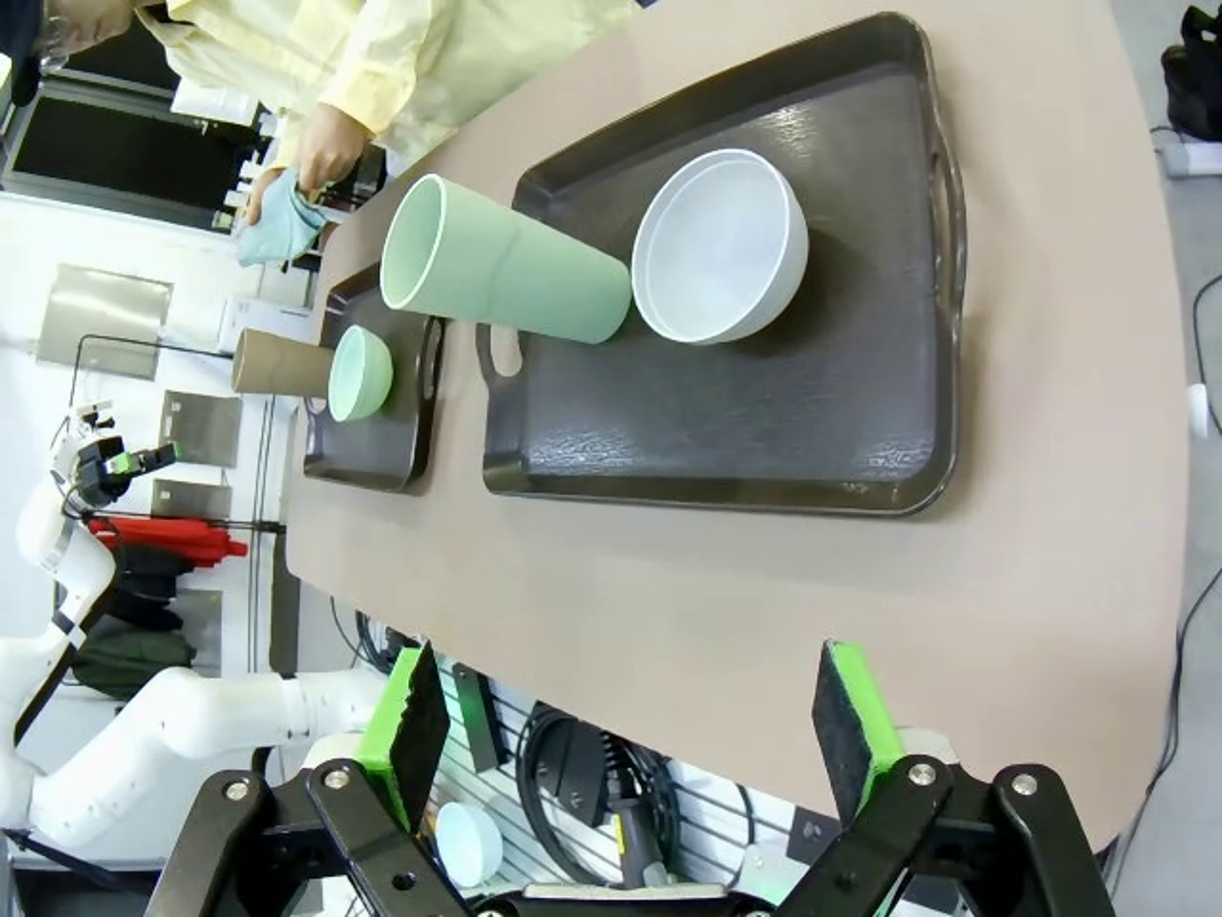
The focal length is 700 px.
Operator: To grasp the sage green tumbler at column 464, row 256, what opening width is needed?
A. 11.5 cm
B. 18.5 cm
C. 4.4 cm
D. 7.1 cm
Robot: D. 7.1 cm
Operator: How long is the sage green tumbler at column 464, row 256, measured along its longest visible side?
A. 31.8 cm
B. 17.3 cm
C. 9.4 cm
D. 5.1 cm
Robot: B. 17.3 cm
Operator: Range to the mint green bowl at column 363, row 367?
A. 41.7 cm
B. 72.3 cm
Robot: B. 72.3 cm
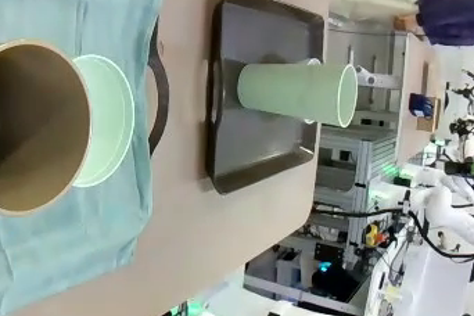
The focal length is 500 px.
Operator: To grasp the green tumbler at column 319, row 92, what opening width is needed?
A. 7.6 cm
B. 16.1 cm
C. 34.5 cm
Robot: A. 7.6 cm
Operator: How long is the green tumbler at column 319, row 92, measured along its longest visible side?
A. 71.8 cm
B. 8.7 cm
C. 35.5 cm
D. 17.5 cm
Robot: D. 17.5 cm
Operator: Range to the green tumbler at column 319, row 92?
A. 35.2 cm
B. 19.2 cm
C. 117.9 cm
D. 64.4 cm
Robot: D. 64.4 cm
